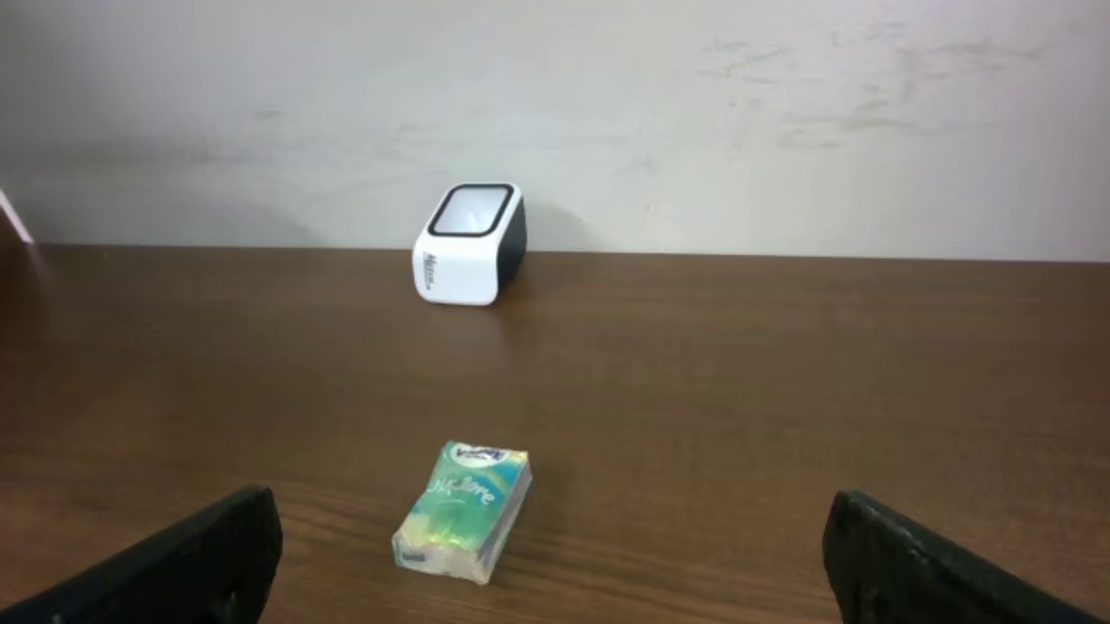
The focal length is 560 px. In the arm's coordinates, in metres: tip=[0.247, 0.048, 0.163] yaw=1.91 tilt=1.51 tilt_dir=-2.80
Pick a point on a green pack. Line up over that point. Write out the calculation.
Green pack: at (448, 538)
Spot straight below the gripper: below the image
Offset right in the image ≈ -0.065 m
Offset up in the image ≈ 0.123 m
Image right, in the arm's axes = (cos(yaw), sin(yaw)) = (cos(1.91), sin(1.91)) = (-0.333, 0.943)
Image up, in the arm's axes = (-sin(yaw), cos(yaw)) = (-0.943, -0.333)
Move = offset right · image right + offset up · image up = -0.065 · (-0.333, 0.943) + 0.123 · (-0.943, -0.333) = (-0.094, -0.102) m
New position = tip + move = (0.247, 0.048) + (-0.094, -0.102) = (0.153, -0.054) m
Length of the move = √((-0.094)² + (-0.102)²) = 0.139 m
Lined up before moving (within 0.02 m)? 0.139 ≥ 0.02, so no
